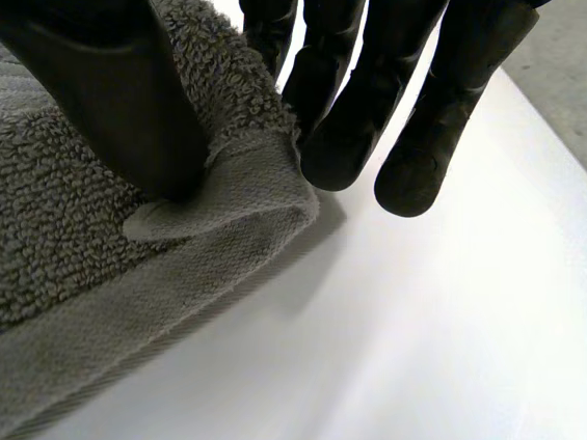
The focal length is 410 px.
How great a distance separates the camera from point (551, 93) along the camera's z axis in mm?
473

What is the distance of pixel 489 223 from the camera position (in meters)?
0.322

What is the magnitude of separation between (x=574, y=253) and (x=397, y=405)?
257mm

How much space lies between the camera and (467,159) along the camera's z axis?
34.9 cm

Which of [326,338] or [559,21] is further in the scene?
[559,21]

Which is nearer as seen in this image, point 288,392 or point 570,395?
point 288,392

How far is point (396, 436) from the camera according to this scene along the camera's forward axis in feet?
0.723

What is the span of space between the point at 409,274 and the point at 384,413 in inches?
3.30

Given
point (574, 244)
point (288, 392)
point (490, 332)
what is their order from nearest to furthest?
1. point (288, 392)
2. point (490, 332)
3. point (574, 244)

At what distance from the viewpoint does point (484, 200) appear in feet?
1.091

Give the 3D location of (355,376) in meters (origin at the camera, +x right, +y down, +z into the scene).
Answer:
(0.033, 0.083, 0.218)

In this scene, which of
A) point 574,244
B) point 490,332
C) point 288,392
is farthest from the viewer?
point 574,244

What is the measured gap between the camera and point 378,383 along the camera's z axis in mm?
225

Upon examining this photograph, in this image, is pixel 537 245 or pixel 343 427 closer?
pixel 343 427

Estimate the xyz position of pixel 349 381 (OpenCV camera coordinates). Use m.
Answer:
(0.029, 0.084, 0.215)

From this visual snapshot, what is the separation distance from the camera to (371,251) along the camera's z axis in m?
0.249

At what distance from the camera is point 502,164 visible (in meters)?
0.375

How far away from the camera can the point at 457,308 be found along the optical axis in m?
0.272

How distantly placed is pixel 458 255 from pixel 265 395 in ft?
0.570

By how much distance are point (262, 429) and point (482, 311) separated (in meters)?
0.177

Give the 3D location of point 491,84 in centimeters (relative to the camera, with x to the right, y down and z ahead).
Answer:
(21.4, -14.6, 44.6)

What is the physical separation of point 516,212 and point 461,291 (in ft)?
0.383

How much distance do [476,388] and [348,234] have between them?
0.127m
